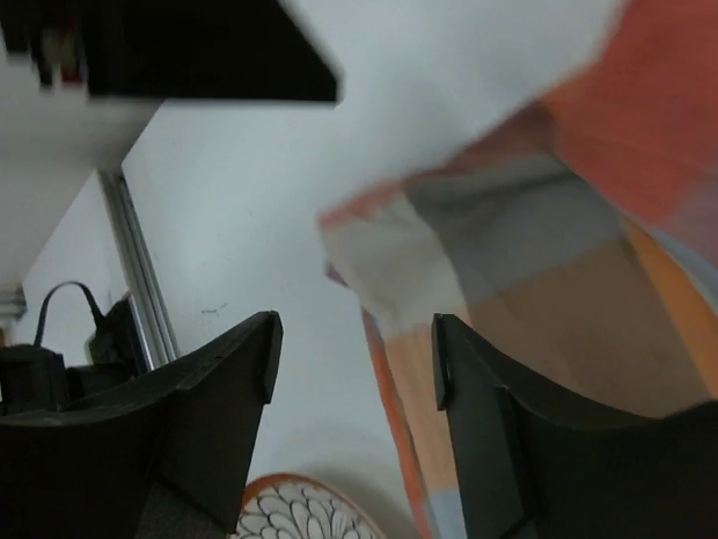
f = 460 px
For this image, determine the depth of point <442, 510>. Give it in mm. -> 294
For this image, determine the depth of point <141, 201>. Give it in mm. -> 550
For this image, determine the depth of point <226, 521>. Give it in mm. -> 104
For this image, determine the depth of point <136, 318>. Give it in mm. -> 513
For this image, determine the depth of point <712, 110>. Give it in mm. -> 210
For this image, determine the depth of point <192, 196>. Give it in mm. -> 486
